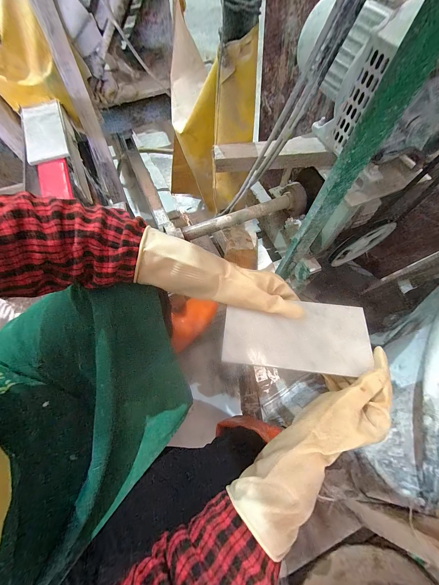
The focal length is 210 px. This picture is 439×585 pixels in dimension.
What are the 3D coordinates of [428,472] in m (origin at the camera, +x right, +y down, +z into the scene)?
(0.379, 0.327, 0.383)

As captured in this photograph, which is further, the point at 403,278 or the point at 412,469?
the point at 403,278

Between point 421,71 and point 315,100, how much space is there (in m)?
0.75

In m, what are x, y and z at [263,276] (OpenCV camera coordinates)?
(0.063, -0.023, 0.298)

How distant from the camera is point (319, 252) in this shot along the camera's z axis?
0.73m

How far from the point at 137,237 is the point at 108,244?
3.4 cm

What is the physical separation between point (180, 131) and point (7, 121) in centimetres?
52.6

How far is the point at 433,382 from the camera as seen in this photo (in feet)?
1.52

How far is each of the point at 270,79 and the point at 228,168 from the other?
58.0 cm

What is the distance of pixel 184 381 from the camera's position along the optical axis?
0.40 m

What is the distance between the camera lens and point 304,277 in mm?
786

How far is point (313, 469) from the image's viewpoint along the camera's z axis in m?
0.23

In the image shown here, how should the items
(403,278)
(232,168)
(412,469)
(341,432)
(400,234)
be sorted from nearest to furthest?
1. (341,432)
2. (412,469)
3. (232,168)
4. (400,234)
5. (403,278)

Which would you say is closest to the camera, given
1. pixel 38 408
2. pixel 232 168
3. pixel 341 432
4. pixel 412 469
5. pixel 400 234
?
pixel 341 432

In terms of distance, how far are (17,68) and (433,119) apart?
103.4 centimetres

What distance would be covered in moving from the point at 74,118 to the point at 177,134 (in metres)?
0.34

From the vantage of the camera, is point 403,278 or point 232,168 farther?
point 403,278

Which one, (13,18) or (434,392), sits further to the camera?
(13,18)

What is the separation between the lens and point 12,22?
0.62 m

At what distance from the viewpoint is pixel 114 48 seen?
709mm

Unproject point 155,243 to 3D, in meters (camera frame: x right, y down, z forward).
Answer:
(-0.079, -0.061, 0.261)

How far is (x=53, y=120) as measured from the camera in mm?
603

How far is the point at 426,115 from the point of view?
39.8cm
